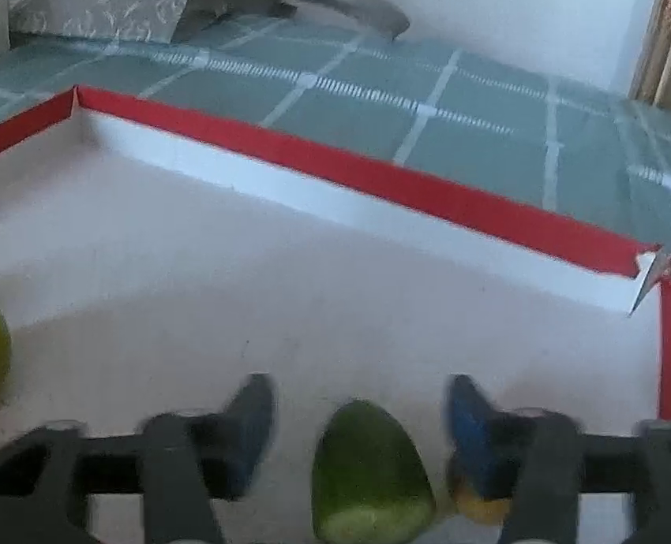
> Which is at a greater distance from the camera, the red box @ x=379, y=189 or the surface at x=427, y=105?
The surface at x=427, y=105
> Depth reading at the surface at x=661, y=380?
6.9 inches
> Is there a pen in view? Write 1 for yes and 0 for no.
0
